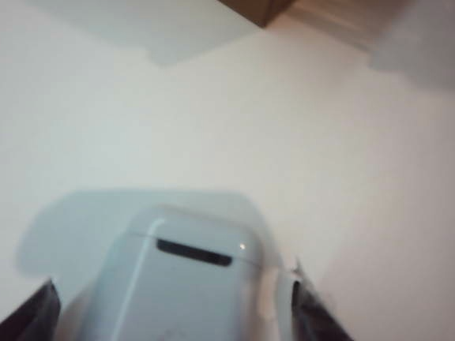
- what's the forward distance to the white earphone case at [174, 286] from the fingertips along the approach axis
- 7 mm
